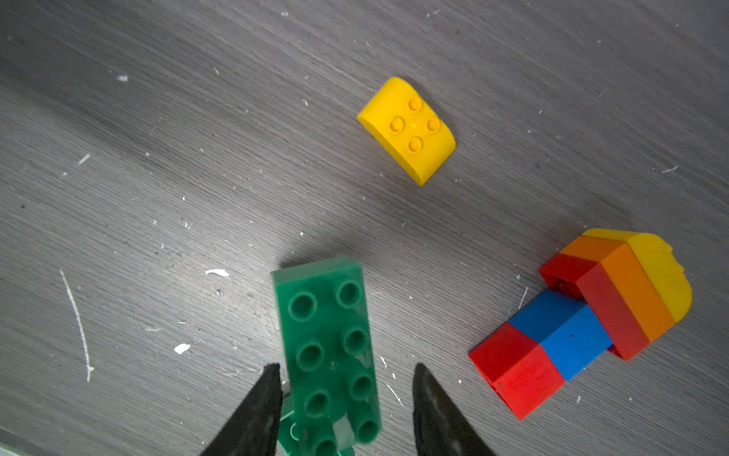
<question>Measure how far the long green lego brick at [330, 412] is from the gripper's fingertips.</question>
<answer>0.6 in.</answer>
